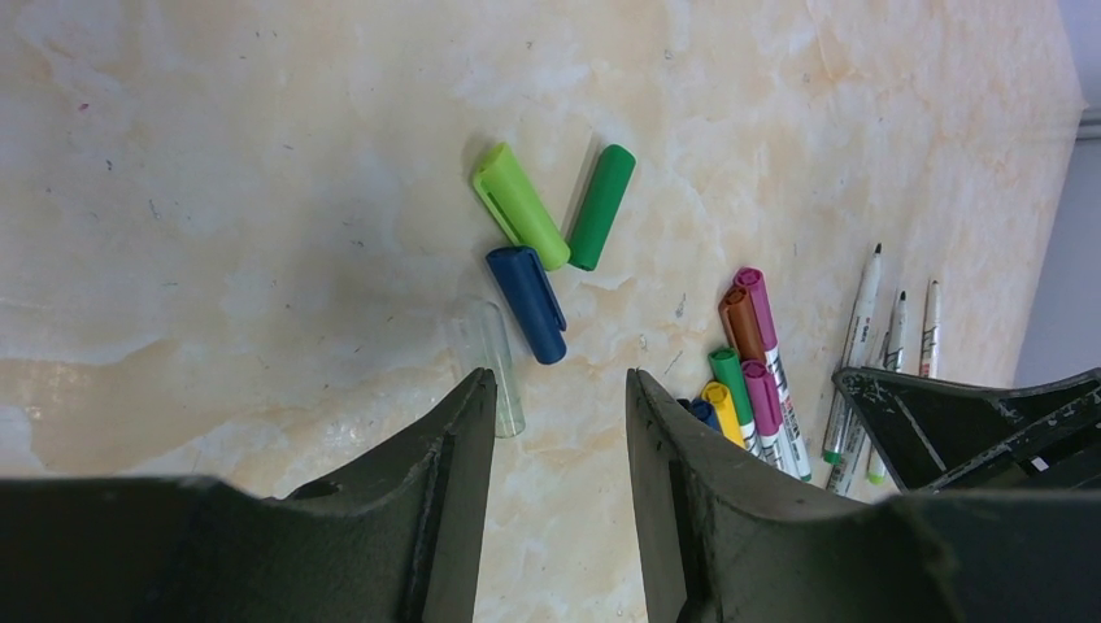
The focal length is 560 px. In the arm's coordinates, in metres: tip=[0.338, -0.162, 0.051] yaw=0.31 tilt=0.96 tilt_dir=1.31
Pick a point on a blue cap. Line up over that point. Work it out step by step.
Blue cap: pixel (514, 260)
Where the gripper would land: (495, 364)
Gap right in the picture ≈ 0.002 m
Gap up in the picture ≈ 0.033 m
Picture right, in the arm's axes = (cos(yaw), sin(yaw)) = (cos(0.31), sin(0.31)) = (0.952, 0.305)
Picture up, in the arm's axes = (-sin(yaw), cos(yaw)) = (-0.305, 0.952)
Move = gap right · picture right + gap up · picture up = 0.002 · (0.952, 0.305) + 0.033 · (-0.305, 0.952) = (-0.008, 0.032) m
New position = tip + move = (0.338, -0.162) + (-0.008, 0.032) = (0.330, -0.130) m
Length of the move = √((-0.008)² + 0.032²) = 0.033 m
Lined up to begin with (within 0.02 m)? 0.033 ≥ 0.02, so no
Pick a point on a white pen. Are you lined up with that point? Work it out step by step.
White pen: pixel (854, 357)
Where the gripper would land: (495, 364)
Gap right in the picture ≈ 0.265 m
Gap up in the picture ≈ -0.029 m
Picture right, in the arm's axes = (cos(yaw), sin(yaw)) = (cos(0.31), sin(0.31)) = (0.952, 0.305)
Picture up, in the arm's axes = (-sin(yaw), cos(yaw)) = (-0.305, 0.952)
Move = gap right · picture right + gap up · picture up = 0.265 · (0.952, 0.305) + (-0.029) · (-0.305, 0.952) = (0.261, 0.053) m
New position = tip + move = (0.338, -0.162) + (0.261, 0.053) = (0.599, -0.109) m
Length of the move = √(0.261² + 0.053²) = 0.266 m
Lined up (within 0.02 m)? 0.266 ≥ 0.02, so no
